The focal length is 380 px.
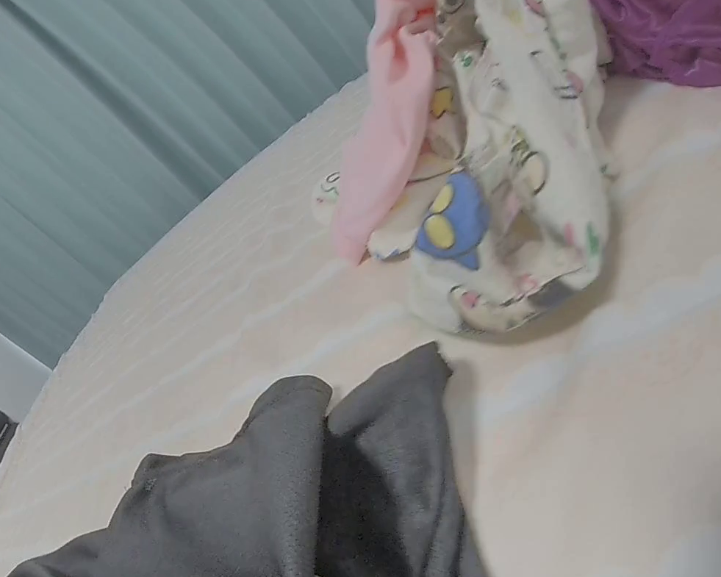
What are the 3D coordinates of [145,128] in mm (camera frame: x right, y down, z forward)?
(-821, -684, 1375)

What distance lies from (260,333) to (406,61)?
0.197 m

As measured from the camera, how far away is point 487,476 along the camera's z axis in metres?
0.112

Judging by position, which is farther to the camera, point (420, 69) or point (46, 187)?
point (46, 187)

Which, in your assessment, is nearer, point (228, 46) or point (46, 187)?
point (228, 46)

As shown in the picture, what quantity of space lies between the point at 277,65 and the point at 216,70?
22.3 cm

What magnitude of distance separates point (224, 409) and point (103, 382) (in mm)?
368

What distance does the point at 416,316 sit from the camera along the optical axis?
18.8 cm

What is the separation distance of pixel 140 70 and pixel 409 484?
167.8cm

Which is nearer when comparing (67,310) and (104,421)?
(104,421)

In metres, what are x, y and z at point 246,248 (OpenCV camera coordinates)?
(-0.134, -0.051, 0.449)

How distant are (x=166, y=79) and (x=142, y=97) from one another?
4.68 inches

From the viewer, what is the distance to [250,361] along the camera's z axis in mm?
251

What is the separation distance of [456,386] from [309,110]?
1.473m

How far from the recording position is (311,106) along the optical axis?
1.409 metres

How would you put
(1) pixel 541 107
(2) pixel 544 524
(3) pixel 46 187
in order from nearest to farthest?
1. (2) pixel 544 524
2. (1) pixel 541 107
3. (3) pixel 46 187

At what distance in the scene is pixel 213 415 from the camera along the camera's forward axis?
0.229 meters

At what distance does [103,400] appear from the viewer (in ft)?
1.341

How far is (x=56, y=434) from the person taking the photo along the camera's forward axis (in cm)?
46.6

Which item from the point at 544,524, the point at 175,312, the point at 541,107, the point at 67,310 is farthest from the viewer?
the point at 67,310

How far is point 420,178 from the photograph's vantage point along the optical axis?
0.227m

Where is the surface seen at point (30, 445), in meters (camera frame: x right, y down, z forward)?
(-0.672, 0.291, 0.548)

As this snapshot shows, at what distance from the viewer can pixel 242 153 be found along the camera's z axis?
1482 mm
